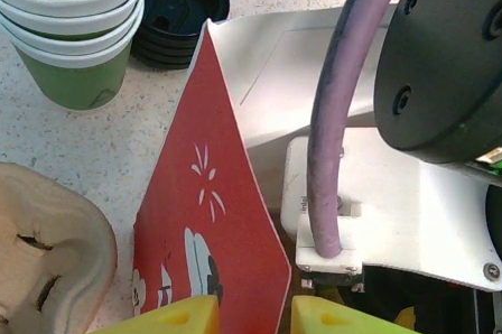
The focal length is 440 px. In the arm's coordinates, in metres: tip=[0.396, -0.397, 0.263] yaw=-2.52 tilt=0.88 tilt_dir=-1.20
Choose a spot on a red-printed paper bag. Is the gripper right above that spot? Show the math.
Red-printed paper bag: at (215, 225)
Spot straight below the gripper: (254, 317)
Offset right in the picture ≈ -0.005 m
Offset up in the picture ≈ 0.023 m
Picture right, in the arm's axes = (cos(yaw), sin(yaw)) = (cos(-2.52), sin(-2.52)) = (-0.813, -0.582)
Picture up, in the arm's axes = (-sin(yaw), cos(yaw)) = (0.582, -0.813)
Move = offset right × picture right + offset up × picture up = -0.005 × (-0.813, -0.582) + 0.023 × (0.582, -0.813) = (0.017, -0.016) m
Target = tip + move = (0.396, -0.397) + (0.017, -0.016) = (0.413, -0.413) m
Distance to move = √(0.017² + (-0.016)²) = 0.023 m
Lined up (within 0.02 m)? 0.023 ≥ 0.02, so no
